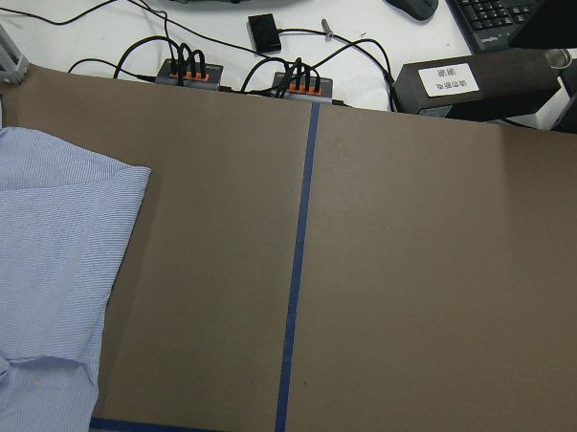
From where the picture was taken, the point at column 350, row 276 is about 49.8 centimeters away.
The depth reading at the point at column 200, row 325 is 46.9 centimeters.
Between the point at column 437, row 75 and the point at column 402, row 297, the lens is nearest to the point at column 402, row 297.
